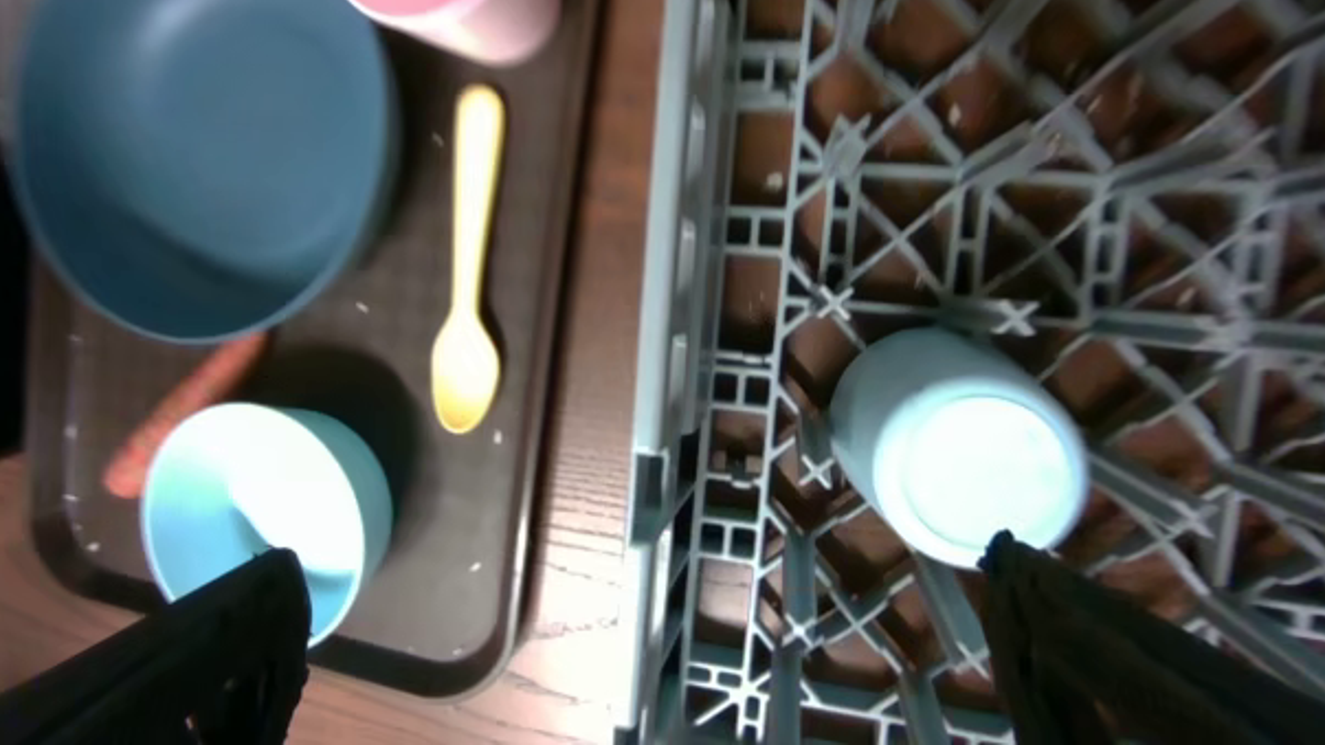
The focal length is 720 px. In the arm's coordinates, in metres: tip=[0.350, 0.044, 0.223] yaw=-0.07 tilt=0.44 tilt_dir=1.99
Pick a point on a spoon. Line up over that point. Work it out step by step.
Spoon: at (464, 350)
Spot straight below the gripper: (740, 406)
Gap right in the picture ≈ -0.130 m
Gap up in the picture ≈ 0.021 m
Picture right, in the arm's axes = (cos(yaw), sin(yaw)) = (cos(-0.07), sin(-0.07)) = (0.998, -0.070)
Picture up, in the arm's axes = (-sin(yaw), cos(yaw)) = (0.070, 0.998)
Move = gap right × picture right + gap up × picture up = -0.130 × (0.998, -0.070) + 0.021 × (0.070, 0.998) = (-0.128, 0.030) m
New position = tip + move = (0.350, 0.044) + (-0.128, 0.030) = (0.222, 0.074) m
Distance to move = √((-0.128)² + 0.030²) = 0.131 m
Lined up already (within 0.02 m)? 0.131 ≥ 0.02, so no
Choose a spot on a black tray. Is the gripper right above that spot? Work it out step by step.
Black tray: at (429, 634)
Spot straight below the gripper: (740, 406)
Gap right in the picture ≈ -0.156 m
Gap up in the picture ≈ -0.124 m
Picture right, in the arm's axes = (cos(yaw), sin(yaw)) = (cos(-0.07), sin(-0.07)) = (0.998, -0.070)
Picture up, in the arm's axes = (-sin(yaw), cos(yaw)) = (0.070, 0.998)
Move = gap right × picture right + gap up × picture up = -0.156 × (0.998, -0.070) + (-0.124) × (0.070, 0.998) = (-0.164, -0.113) m
New position = tip + move = (0.350, 0.044) + (-0.164, -0.113) = (0.186, -0.069) m
Distance to move = √((-0.164)² + (-0.113)²) = 0.199 m
Lined up (within 0.02 m)? 0.199 ≥ 0.02, so no
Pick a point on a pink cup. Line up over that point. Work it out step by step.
Pink cup: at (473, 1)
Spot straight below the gripper: (740, 406)
Gap right in the picture ≈ -0.090 m
Gap up in the picture ≈ 0.147 m
Picture right, in the arm's axes = (cos(yaw), sin(yaw)) = (cos(-0.07), sin(-0.07)) = (0.998, -0.070)
Picture up, in the arm's axes = (-sin(yaw), cos(yaw)) = (0.070, 0.998)
Move = gap right × picture right + gap up × picture up = -0.090 × (0.998, -0.070) + 0.147 × (0.070, 0.998) = (-0.080, 0.153) m
New position = tip + move = (0.350, 0.044) + (-0.080, 0.153) = (0.270, 0.197) m
Distance to move = √((-0.080)² + 0.153²) = 0.173 m
Lined up already (within 0.02 m)? 0.173 ≥ 0.02, so no
